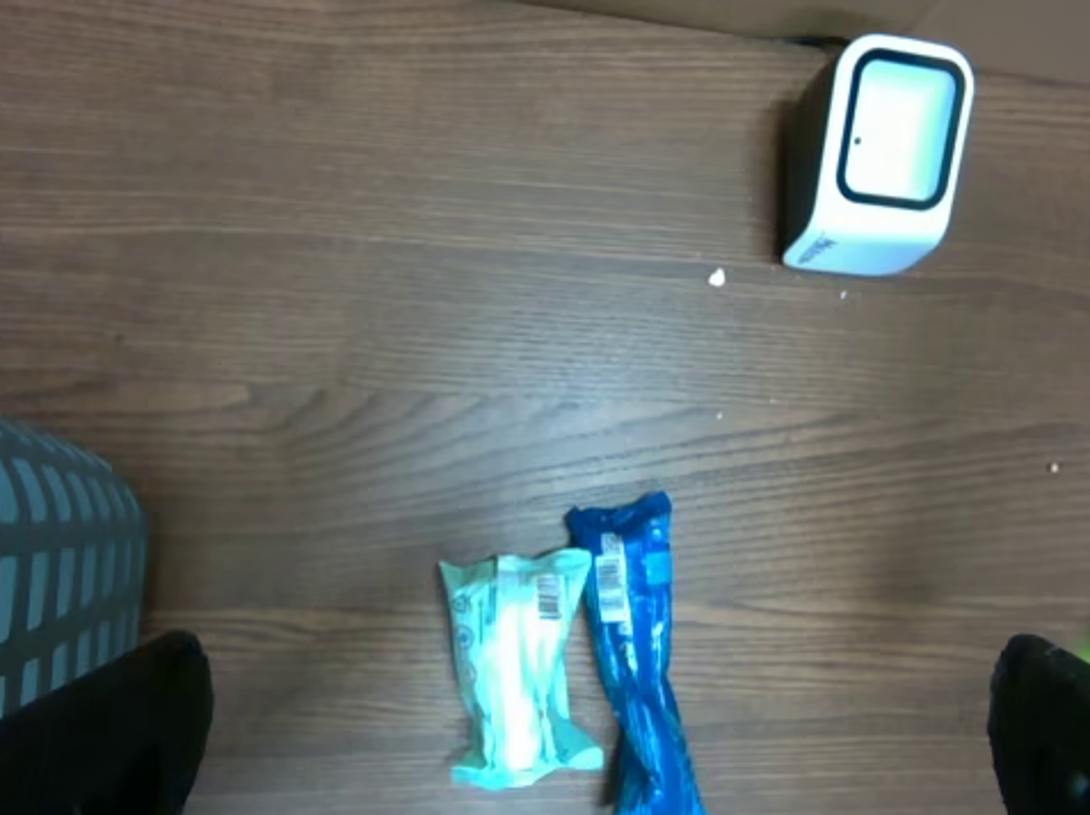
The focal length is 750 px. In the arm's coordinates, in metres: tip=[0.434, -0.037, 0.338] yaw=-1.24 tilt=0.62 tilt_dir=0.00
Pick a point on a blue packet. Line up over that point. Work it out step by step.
Blue packet: at (620, 533)
Going straight down, the gripper lands at: (453, 542)
Offset right in the image ≈ 0.092 m
Offset up in the image ≈ 0.007 m
Image right, in the arm's axes = (cos(yaw), sin(yaw)) = (cos(-1.24), sin(-1.24)) = (0.325, -0.946)
Image up, in the arm's axes = (-sin(yaw), cos(yaw)) = (0.946, 0.325)
Move = offset right * image right + offset up * image up = 0.092 * (0.325, -0.946) + 0.007 * (0.946, 0.325) = (0.037, -0.085) m
New position = tip + move = (0.434, -0.037) + (0.037, -0.085) = (0.471, -0.122) m
Distance to move = sqrt(0.037^2 + (-0.085)^2) = 0.093 m
Lined up before moving (within 0.02 m)? 0.093 >= 0.02, so no
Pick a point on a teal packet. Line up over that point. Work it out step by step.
Teal packet: at (513, 594)
Going straight down, the gripper lands at: (453, 542)
Offset right in the image ≈ 0.030 m
Offset up in the image ≈ -0.025 m
Image right, in the arm's axes = (cos(yaw), sin(yaw)) = (cos(-1.24), sin(-1.24)) = (0.325, -0.946)
Image up, in the arm's axes = (-sin(yaw), cos(yaw)) = (0.946, 0.325)
Move = offset right * image right + offset up * image up = 0.030 * (0.325, -0.946) + (-0.025) * (0.946, 0.325) = (-0.014, -0.037) m
New position = tip + move = (0.434, -0.037) + (-0.014, -0.037) = (0.420, -0.074) m
Distance to move = sqrt((-0.014)^2 + (-0.037)^2) = 0.040 m
Lined up before moving (within 0.02 m)? 0.040 >= 0.02, so no
